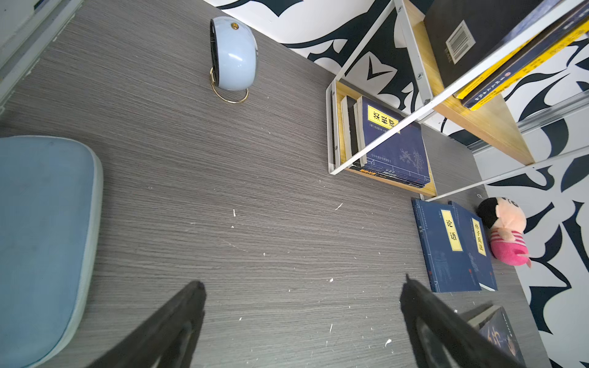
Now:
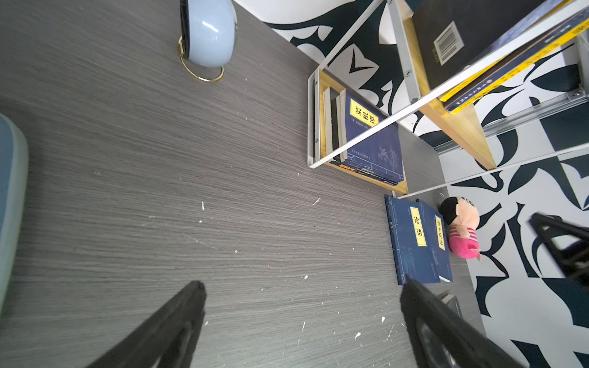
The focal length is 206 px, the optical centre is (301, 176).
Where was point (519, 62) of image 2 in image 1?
[540, 52]
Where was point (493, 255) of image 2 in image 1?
[549, 262]
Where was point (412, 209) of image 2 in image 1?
[444, 212]
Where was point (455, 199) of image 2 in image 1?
[494, 199]
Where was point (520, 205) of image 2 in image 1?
[578, 204]
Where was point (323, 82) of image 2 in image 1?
[340, 92]
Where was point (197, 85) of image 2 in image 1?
[226, 107]
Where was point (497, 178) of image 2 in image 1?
[546, 174]
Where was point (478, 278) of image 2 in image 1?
[531, 288]
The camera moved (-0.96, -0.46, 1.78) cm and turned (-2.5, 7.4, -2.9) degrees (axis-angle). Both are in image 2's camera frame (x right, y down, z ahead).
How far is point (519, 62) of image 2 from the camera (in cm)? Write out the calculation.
Same point in image 1: (540, 52)
Lens distortion: small, but non-square pixels can throw off triangulation
Estimated depth ≈ 21.0 cm
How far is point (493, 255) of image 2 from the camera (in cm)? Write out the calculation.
Same point in image 1: (549, 262)
Lens distortion: small
Without the rotation = (549, 262) rotated by (2.5, -7.4, 2.9) degrees = (486, 252)
Disparity in x = 486 - 493 = -7 px, too small to triangulate
Estimated depth ≈ 71.1 cm
